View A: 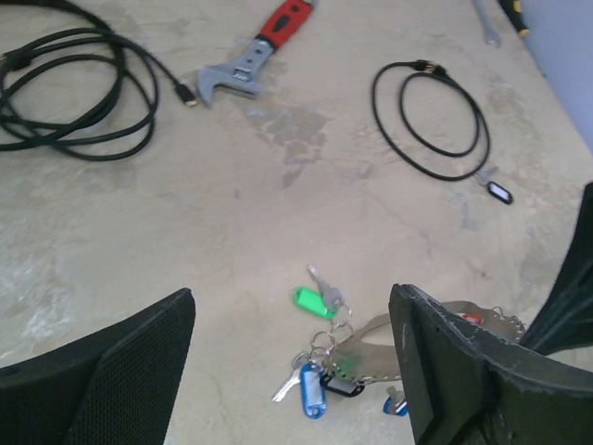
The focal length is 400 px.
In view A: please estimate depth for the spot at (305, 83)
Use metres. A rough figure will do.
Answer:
approximately 0.50 m
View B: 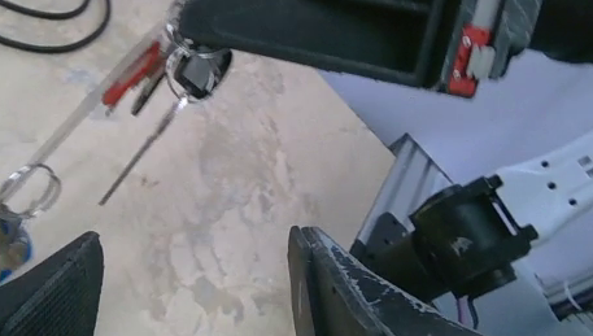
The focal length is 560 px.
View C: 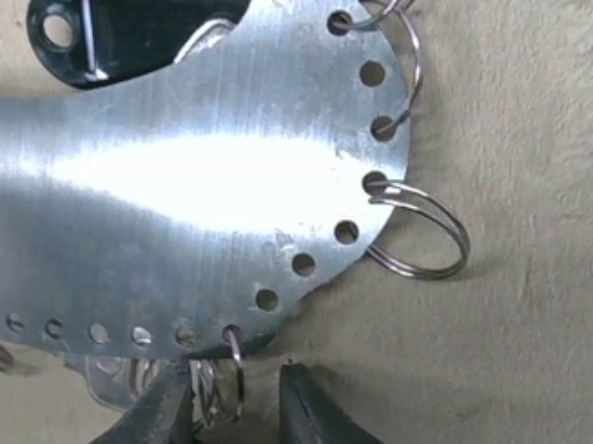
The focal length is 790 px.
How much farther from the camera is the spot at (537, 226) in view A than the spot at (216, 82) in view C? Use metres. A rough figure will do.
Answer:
0.41 m
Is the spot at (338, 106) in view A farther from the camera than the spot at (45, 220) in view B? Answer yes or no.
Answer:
yes
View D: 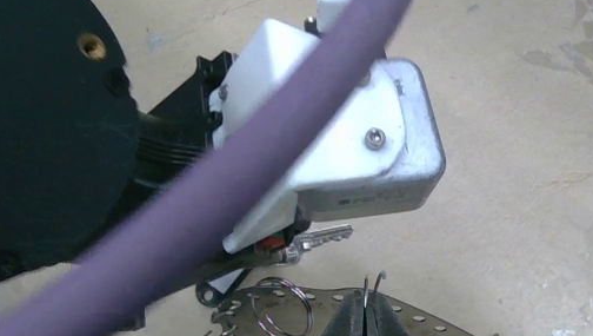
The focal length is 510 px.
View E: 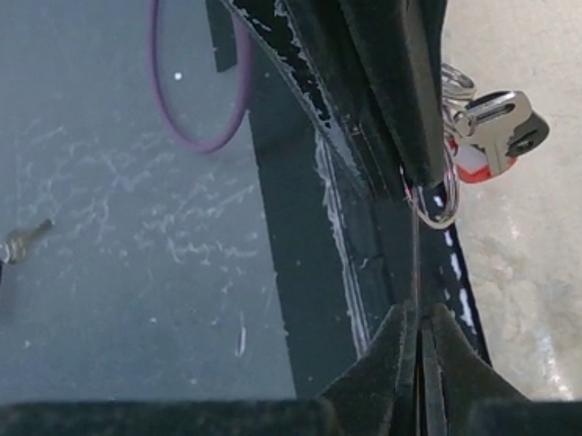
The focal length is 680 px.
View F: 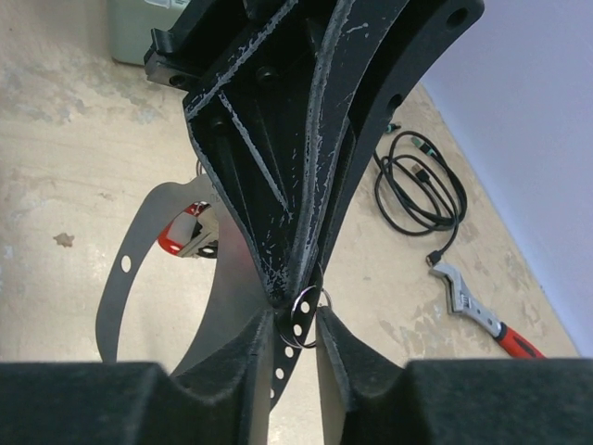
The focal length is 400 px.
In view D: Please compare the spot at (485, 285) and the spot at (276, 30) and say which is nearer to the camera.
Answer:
the spot at (276, 30)
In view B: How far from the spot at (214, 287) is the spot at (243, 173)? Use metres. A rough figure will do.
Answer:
approximately 0.13 m
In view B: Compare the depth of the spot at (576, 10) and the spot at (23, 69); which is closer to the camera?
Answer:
the spot at (576, 10)
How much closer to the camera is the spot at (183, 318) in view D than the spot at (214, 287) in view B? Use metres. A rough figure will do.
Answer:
0.12 m
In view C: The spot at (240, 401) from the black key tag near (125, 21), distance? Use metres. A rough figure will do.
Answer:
approximately 0.08 m
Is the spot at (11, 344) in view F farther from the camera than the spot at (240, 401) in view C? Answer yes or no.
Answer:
yes
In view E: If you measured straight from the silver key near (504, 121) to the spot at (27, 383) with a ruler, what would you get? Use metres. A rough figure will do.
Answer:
approximately 0.45 m
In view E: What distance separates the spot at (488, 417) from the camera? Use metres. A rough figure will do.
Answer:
approximately 0.04 m
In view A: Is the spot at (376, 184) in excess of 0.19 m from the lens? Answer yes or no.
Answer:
yes
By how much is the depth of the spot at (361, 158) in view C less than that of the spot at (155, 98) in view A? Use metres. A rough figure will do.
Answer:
0.25 m
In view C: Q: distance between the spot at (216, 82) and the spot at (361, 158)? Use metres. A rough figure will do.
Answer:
approximately 0.03 m
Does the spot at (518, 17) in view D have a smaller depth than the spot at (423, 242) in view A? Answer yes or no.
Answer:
yes
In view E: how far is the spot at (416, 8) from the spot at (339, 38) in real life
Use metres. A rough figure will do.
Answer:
approximately 0.02 m
